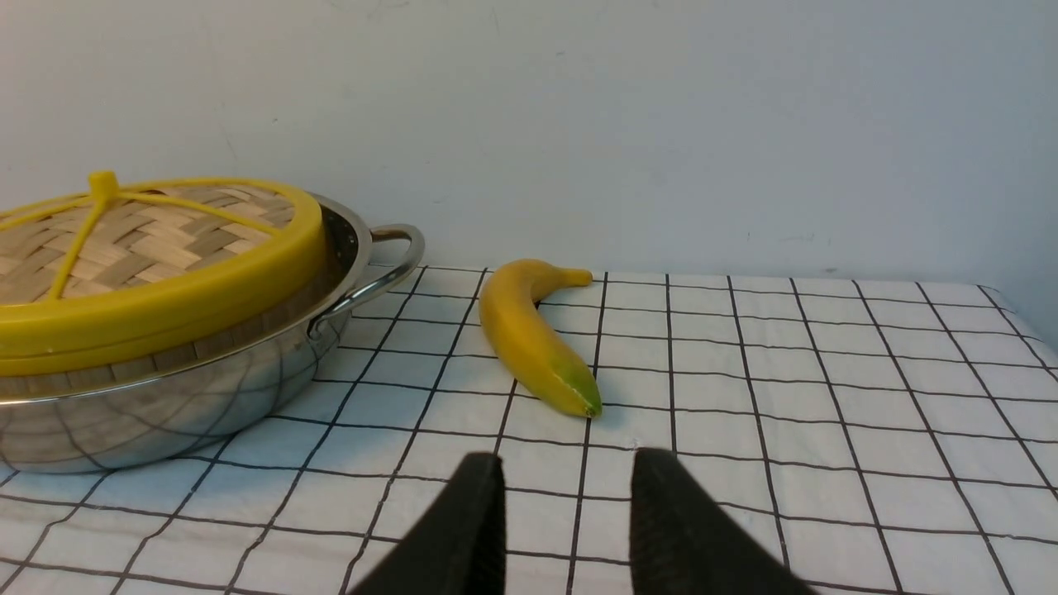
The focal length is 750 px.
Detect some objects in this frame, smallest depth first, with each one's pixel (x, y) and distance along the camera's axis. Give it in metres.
1. yellow woven basket lid: [107, 273], 0.362 m
2. stainless steel bowl: [199, 404], 0.366 m
3. yellow banana: [538, 358], 0.433 m

